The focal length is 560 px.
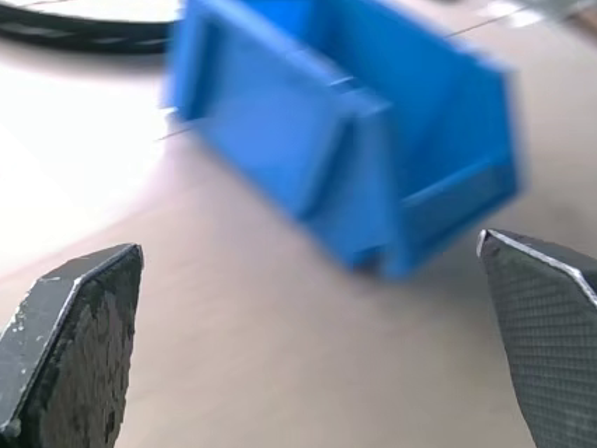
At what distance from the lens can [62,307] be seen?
6.8 cm

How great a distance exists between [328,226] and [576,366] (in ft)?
0.53

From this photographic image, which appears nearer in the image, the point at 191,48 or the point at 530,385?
the point at 530,385

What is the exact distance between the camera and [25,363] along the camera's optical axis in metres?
0.06

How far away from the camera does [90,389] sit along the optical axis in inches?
2.79

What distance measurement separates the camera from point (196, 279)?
0.22m

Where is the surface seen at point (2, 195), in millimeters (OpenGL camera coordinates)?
(-114, 11, -205)

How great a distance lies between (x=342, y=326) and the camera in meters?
0.22

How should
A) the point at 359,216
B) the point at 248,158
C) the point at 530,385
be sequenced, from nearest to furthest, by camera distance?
the point at 530,385
the point at 359,216
the point at 248,158

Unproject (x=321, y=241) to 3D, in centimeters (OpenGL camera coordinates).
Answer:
(1.0, -0.8, -23.8)

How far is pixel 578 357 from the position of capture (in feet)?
0.24

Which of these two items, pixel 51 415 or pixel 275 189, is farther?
pixel 275 189

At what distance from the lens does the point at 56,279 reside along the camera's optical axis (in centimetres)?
7.6

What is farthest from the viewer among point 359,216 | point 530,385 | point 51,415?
point 359,216

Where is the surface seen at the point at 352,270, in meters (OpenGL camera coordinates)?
(0.024, -0.021, -0.250)

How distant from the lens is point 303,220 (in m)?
0.24

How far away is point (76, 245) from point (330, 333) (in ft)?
0.34

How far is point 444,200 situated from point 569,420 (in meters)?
0.16

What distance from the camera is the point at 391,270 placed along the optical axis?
0.703 feet

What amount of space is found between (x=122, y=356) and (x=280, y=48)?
14.6cm

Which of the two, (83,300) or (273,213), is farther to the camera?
(273,213)

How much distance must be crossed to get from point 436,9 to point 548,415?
53.6cm

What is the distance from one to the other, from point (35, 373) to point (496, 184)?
0.24 metres
